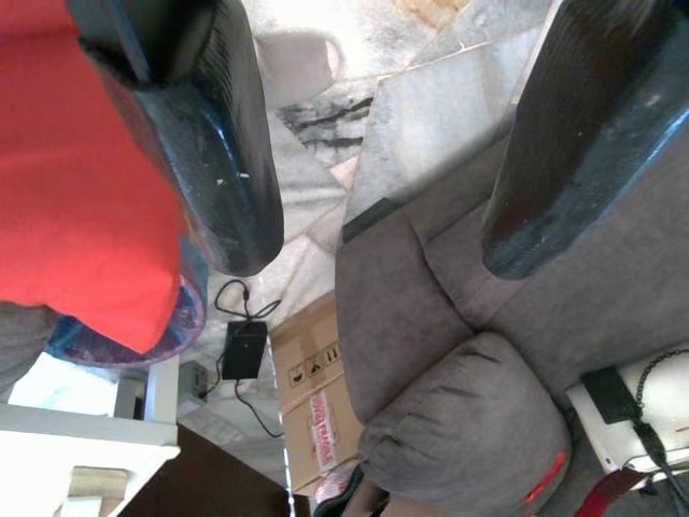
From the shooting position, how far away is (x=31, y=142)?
12.64 inches

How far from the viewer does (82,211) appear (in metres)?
0.333

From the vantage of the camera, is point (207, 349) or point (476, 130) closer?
point (476, 130)

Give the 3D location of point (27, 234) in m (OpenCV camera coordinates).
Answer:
(-0.228, -0.021, 0.299)

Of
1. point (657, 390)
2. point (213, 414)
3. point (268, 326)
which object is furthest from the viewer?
point (213, 414)

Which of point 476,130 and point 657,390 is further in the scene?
point 476,130

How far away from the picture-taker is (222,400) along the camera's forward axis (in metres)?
1.336

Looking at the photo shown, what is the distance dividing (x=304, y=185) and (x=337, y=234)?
158mm

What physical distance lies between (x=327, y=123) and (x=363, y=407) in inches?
20.58

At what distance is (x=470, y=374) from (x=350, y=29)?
58.6 centimetres

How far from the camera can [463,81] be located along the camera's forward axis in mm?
815

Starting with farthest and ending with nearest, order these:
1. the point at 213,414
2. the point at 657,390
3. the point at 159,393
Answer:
the point at 213,414 → the point at 159,393 → the point at 657,390

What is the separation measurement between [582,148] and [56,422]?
0.916 metres

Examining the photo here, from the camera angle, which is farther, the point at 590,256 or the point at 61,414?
the point at 61,414

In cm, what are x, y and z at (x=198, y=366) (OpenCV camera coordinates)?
(-41.8, 29.0, 118.9)

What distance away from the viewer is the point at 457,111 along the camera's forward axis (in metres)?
0.854

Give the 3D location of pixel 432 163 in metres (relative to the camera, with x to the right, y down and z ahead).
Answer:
(0.186, -0.221, 0.925)

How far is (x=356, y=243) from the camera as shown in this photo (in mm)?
884

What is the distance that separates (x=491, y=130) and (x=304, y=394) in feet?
2.392

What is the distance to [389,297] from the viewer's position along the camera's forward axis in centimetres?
76.1

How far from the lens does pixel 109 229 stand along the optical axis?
34.6cm

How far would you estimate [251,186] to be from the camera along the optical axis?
65 millimetres

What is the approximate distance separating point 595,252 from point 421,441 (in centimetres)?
36.2
